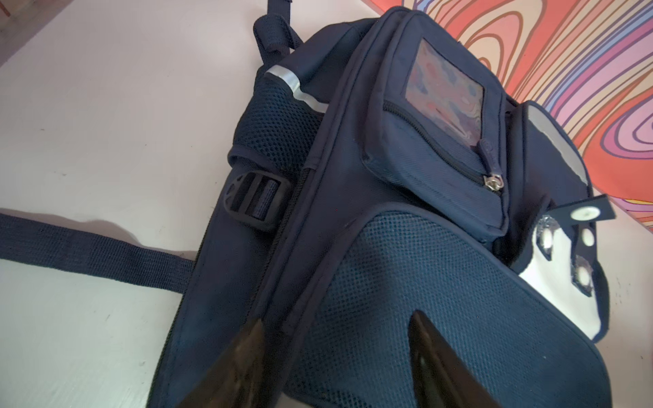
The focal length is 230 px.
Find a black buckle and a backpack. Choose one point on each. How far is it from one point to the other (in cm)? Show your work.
Black buckle: pixel (257, 196), depth ≈ 14.2 cm
Backpack: pixel (406, 194), depth ≈ 13.8 cm
Gap in the image plane ≈ 9.2 cm
Depth gap = 14.2 - 13.8 = 0.4 cm
Distance = sqrt(gap in the image plane^2 + depth gap^2) = sqrt(9.2^2 + 0.4^2) = 9.2 cm
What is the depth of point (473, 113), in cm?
19.9
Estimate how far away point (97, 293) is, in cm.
15.6
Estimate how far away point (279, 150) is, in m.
0.153
